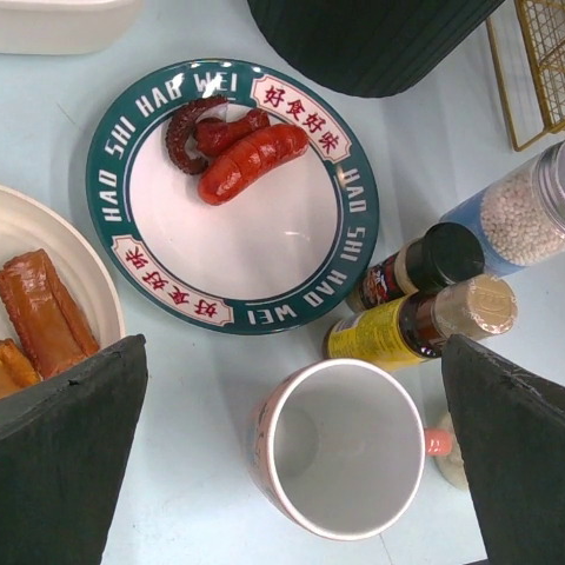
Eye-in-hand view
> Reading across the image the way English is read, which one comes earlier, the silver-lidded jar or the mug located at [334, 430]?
The mug
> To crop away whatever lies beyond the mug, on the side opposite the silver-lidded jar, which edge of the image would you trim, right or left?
Left
